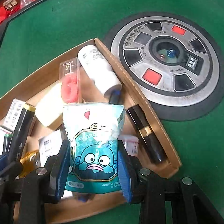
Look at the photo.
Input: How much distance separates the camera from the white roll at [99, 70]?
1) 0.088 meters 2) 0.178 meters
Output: 2)
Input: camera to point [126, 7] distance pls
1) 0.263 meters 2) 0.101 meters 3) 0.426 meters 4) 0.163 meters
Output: 1)
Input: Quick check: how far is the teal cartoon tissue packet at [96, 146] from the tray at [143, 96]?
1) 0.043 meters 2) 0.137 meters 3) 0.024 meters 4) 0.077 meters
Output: 4)
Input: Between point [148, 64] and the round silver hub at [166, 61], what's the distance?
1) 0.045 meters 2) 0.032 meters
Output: 2)
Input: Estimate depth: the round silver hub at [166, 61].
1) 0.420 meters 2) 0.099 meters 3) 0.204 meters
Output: 3)
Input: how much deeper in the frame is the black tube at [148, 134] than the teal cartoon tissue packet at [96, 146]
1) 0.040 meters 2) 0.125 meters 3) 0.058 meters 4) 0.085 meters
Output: 3)
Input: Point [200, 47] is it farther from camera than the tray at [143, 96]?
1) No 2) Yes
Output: 2)
